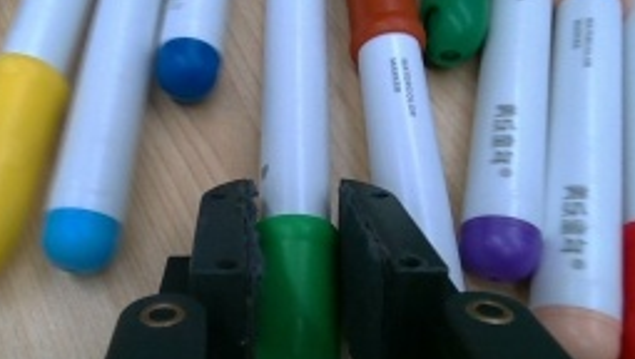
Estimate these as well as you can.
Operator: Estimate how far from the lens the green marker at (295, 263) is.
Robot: about 0.084m
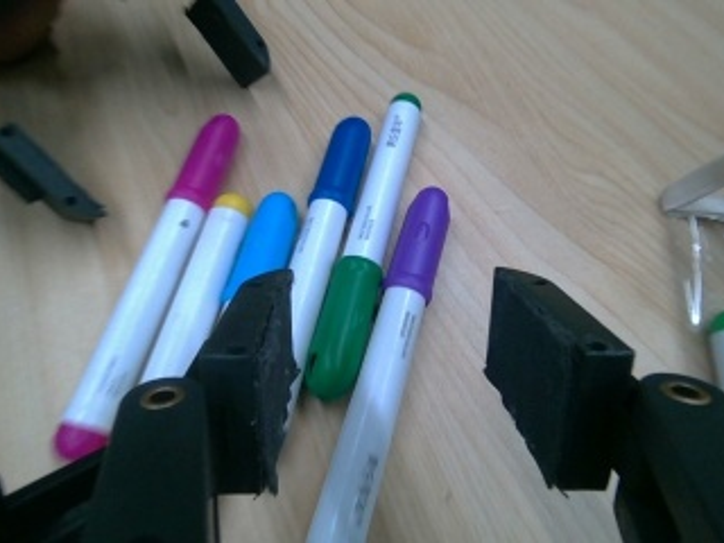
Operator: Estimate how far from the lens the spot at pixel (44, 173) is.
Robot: about 0.157m
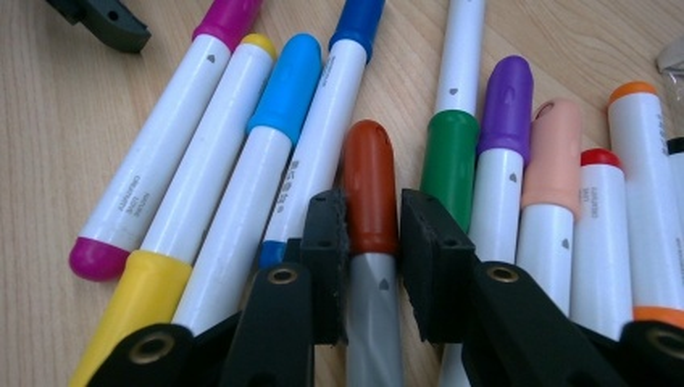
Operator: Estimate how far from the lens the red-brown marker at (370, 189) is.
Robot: about 0.090m
